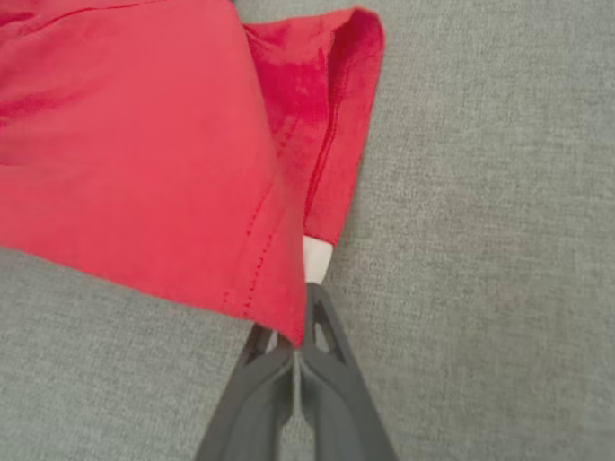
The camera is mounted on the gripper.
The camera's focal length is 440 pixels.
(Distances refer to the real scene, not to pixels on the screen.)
Please give distance of the spot at pixel (189,125) from the spot at pixel (157,341). 7.6 centimeters
Estimate the camera's range to the spot at pixel (425,168). 14.6 centimeters
From where this photo was taken, how far away is the spot at pixel (333,83)? 16.4 centimeters
Which is more close to camera, the spot at pixel (157,341) or the spot at pixel (372,73)? The spot at pixel (157,341)
Distance between the spot at pixel (372,73) and the spot at pixel (338,82) please 1.4 centimeters
Between the spot at pixel (594,82) and the spot at pixel (333,83), what's the distance? 8.8 centimeters
depth from camera for the spot at pixel (189,125) 15.8 centimeters
Distance from camera to the spot at pixel (338,82): does it exceed 20 centimeters? True or false? False
